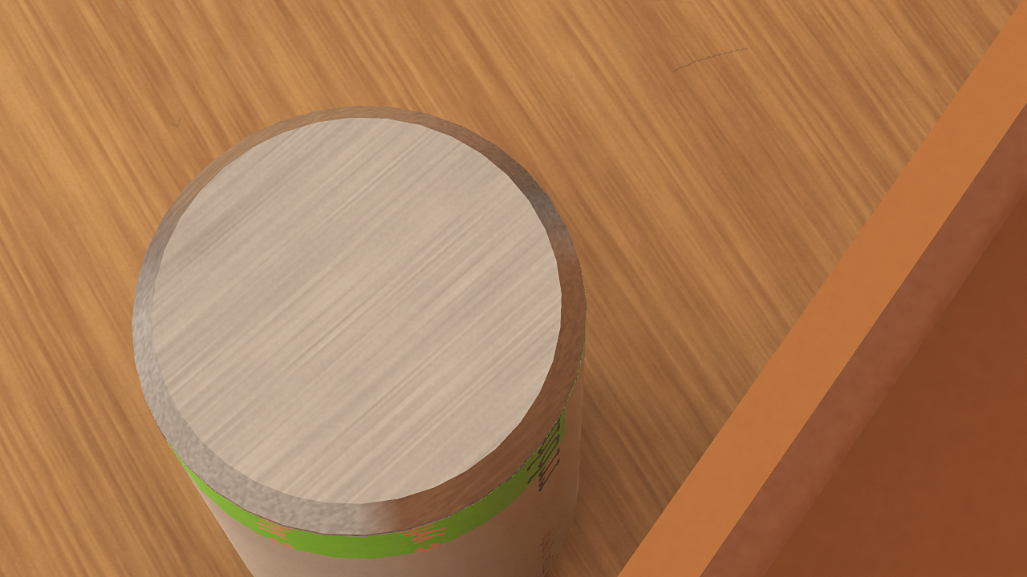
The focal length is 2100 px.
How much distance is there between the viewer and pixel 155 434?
44.6cm

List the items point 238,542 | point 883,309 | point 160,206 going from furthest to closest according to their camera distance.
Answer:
point 160,206
point 238,542
point 883,309

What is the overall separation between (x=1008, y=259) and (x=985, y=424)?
0.04 meters

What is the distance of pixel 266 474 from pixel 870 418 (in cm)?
15.7

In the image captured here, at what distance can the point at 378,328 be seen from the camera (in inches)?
13.27

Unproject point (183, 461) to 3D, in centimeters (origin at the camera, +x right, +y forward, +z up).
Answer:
(-5.2, 33.4, -2.7)

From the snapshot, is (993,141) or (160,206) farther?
(160,206)

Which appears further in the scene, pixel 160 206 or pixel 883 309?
pixel 160 206

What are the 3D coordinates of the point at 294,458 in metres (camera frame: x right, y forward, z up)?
(-0.034, 0.330, -0.027)

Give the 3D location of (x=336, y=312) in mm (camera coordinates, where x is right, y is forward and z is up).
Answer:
(-28, 338, -4)

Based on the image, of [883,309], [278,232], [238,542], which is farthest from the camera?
[238,542]

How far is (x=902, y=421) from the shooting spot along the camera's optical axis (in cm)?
44.1

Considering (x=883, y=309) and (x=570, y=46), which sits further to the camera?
(x=570, y=46)

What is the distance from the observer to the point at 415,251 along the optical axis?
34.2 centimetres

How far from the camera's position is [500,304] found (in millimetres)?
338

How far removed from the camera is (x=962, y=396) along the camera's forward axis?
0.44 meters

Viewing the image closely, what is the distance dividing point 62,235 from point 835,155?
0.561 feet

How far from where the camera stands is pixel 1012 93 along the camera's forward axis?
28.4 cm

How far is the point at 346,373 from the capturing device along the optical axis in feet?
1.10

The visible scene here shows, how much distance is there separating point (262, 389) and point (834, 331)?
10.2cm

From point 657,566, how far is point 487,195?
0.323 ft

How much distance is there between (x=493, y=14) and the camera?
479 mm

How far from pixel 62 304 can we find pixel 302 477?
0.15m
